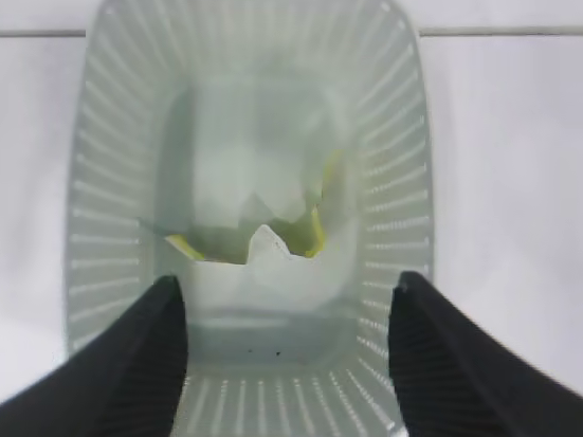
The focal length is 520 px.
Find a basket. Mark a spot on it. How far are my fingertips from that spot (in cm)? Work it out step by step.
Where the fingertips would meet: at (285, 288), depth ≈ 12.1 cm
Basket: at (110, 211), depth ≈ 26.2 cm
Forward = object depth − fingertip depth = 26.2 − 12.1 = 14.1 cm
Right of the fingertips ≈ -8.9 cm
Down from the fingertips ≈ -1.0 cm
Distance = √(forward² + right² + down²) = √(14.1² + (-8.9)² + (-1.0)²) = 16.7 cm
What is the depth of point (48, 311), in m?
0.295
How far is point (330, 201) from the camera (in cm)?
30.6
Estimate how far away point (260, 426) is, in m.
0.237
